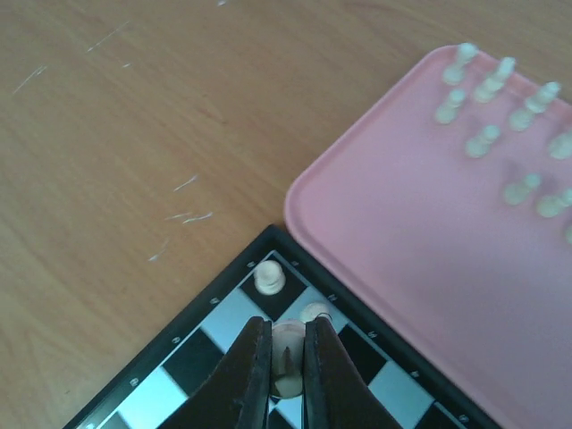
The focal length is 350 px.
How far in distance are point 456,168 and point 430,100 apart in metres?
0.062

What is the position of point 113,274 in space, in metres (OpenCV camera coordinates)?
(-0.119, 0.042, 0.240)

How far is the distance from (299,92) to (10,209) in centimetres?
24.0

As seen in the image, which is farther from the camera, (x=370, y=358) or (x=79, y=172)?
(x=79, y=172)

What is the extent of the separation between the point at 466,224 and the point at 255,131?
17.2 centimetres

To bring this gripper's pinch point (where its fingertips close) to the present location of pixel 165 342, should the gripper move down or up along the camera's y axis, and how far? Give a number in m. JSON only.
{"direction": "down", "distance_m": 0.043}

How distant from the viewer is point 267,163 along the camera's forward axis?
10.55 inches

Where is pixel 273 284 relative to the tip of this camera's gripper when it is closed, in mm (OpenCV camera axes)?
(-9, 8, 114)

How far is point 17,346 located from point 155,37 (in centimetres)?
26.6

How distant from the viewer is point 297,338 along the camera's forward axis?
0.295ft

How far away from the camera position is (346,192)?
0.257 meters

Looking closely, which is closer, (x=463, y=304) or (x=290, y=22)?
(x=463, y=304)

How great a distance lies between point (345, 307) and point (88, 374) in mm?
167

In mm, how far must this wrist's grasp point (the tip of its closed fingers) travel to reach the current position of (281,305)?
122

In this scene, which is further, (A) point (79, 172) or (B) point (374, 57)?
(B) point (374, 57)

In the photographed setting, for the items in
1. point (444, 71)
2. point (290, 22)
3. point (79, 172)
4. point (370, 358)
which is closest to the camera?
point (370, 358)

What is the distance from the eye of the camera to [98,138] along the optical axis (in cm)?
27.7

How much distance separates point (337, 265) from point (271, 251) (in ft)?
0.151

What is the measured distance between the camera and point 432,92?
285mm

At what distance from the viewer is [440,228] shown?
24.7cm

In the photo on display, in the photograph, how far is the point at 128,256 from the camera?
24.4 cm

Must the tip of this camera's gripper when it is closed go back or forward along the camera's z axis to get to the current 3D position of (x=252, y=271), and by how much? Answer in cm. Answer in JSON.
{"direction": "forward", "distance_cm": 12.8}

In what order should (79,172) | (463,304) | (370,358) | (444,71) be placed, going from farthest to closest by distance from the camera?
(444,71) → (79,172) → (463,304) → (370,358)

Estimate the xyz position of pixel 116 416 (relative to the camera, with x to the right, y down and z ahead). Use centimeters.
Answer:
(-9.6, 11.4, 19.5)

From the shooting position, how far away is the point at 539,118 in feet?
0.904

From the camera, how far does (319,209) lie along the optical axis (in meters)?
0.253

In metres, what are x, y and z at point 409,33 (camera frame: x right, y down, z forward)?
(0.111, -0.162, 0.312)
